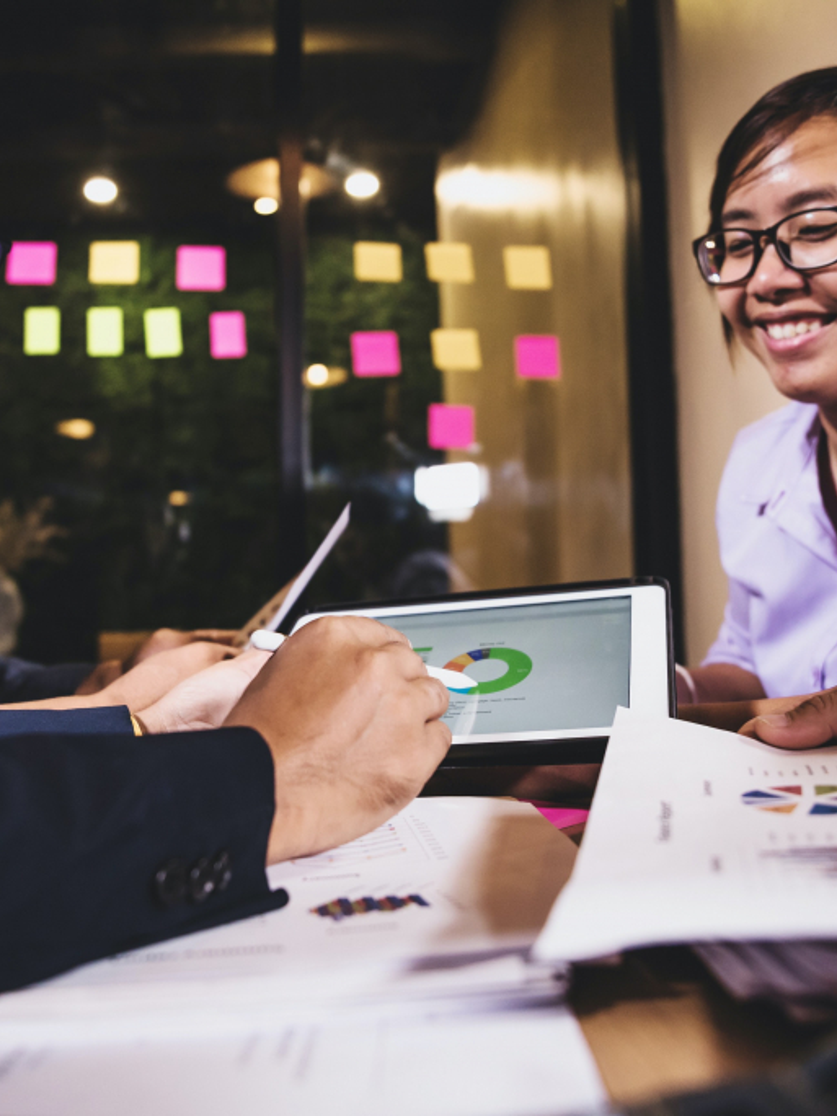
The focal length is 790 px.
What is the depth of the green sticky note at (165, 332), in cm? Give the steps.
Edges: (163, 307), (163, 357)
Real span ~ 15.7 cm
Span in the image = 357 - 307 = 50 px
Distance from the camera = focal length * real span / span in the image = 790 * 15.7 / 50 = 248.1 cm
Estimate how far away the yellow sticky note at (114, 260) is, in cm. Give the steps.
Edges: (88, 262), (139, 262)
Real span ~ 15.4 cm
Span in the image = 139 - 88 = 51 px
Distance from the camera = focal length * real span / span in the image = 790 * 15.4 / 51 = 238.5 cm
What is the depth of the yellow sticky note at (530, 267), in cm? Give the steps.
Edges: (504, 267), (551, 267)
Real span ~ 13.8 cm
Span in the image = 551 - 504 = 47 px
Distance from the camera = focal length * real span / span in the image = 790 * 13.8 / 47 = 232.0 cm
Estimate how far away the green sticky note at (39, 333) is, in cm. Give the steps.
Edges: (42, 306), (42, 355)
Real span ~ 15.2 cm
Span in the image = 355 - 306 = 49 px
Distance from the camera = focal length * real span / span in the image = 790 * 15.2 / 49 = 245.1 cm
